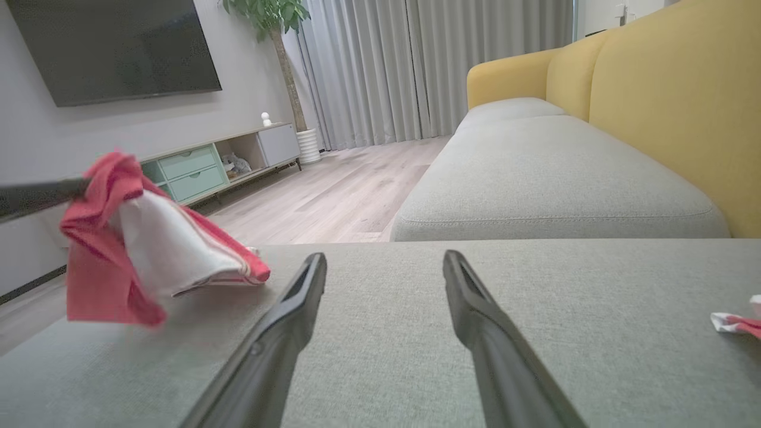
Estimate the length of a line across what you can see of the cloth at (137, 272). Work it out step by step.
Physical span ≈ 12.0 cm
Edges: (99, 321), (189, 209)
Apparent span = √((189 - 99)² + (321 - 209)²) = 144 px
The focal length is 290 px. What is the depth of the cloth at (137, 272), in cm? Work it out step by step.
Depth = focal length · physical span / apparent span = 290 · 12.0 / 144 = 24.2 cm
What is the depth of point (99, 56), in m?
1.650
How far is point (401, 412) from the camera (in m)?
0.181
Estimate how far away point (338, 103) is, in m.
3.692
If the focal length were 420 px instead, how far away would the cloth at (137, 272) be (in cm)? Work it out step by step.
Depth = focal length · physical span / apparent span = 420 · 12.0 / 144 = 35.0 cm
